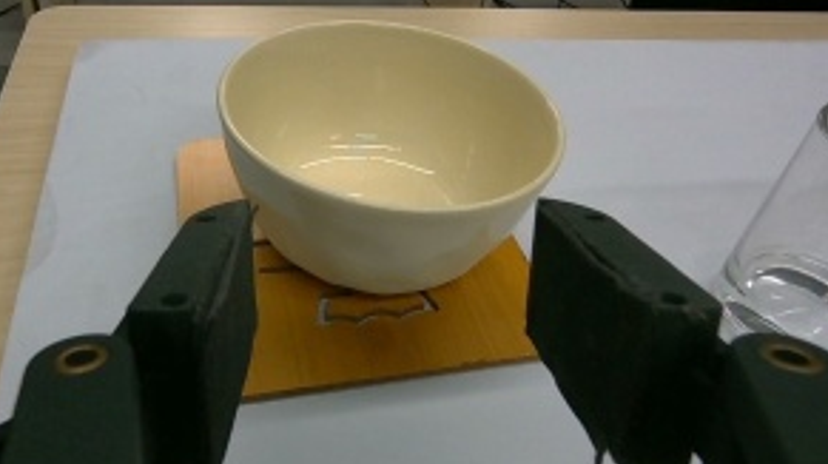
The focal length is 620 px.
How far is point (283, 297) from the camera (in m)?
0.229
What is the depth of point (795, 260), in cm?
21.4
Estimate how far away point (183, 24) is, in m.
0.436
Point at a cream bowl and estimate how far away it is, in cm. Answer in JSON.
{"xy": [388, 152], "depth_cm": 27.7}
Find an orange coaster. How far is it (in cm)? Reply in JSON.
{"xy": [382, 331], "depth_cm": 22.1}
